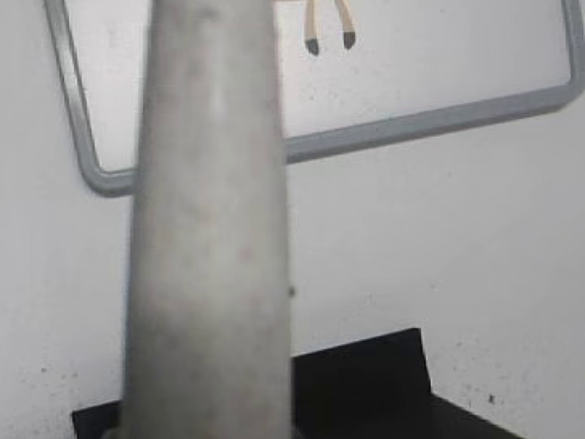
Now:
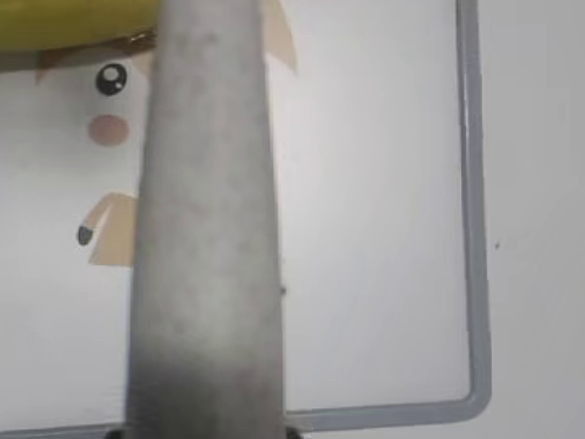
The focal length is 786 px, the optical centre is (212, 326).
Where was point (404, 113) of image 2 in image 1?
out of view
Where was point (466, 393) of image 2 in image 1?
[567, 79]
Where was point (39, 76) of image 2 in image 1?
out of view
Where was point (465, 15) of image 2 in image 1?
out of view
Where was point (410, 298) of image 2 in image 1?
[518, 4]
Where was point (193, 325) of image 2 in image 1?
moved
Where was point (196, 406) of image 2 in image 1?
moved
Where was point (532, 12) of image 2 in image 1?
out of view
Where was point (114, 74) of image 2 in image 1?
out of view
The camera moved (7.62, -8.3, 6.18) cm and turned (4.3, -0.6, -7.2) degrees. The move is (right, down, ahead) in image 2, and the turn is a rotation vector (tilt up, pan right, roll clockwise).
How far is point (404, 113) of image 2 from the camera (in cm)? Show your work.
Match in image 1: out of view, so can't triangulate
Depth ≈ 27.6 cm
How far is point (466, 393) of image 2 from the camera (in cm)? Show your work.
Match in image 1: (567, 79)
Lens distortion: small
Corrected for the turn = (567, 79) rotated by (-4.3, 0.6, 7.2) degrees = (595, 187)
Shift in y = 187 − 393 = -206 px
Pixels from centre = 187 − 326 = -139 px
Depth = (focal length × move down − pixels from centre × move ahead) / shift = (786 × (-8.3) − (-139) × 6.18) / (-206) = (-6523.8 − (-859.02)) / (-206) = -5664.78 / (-206) = 27.5 cm
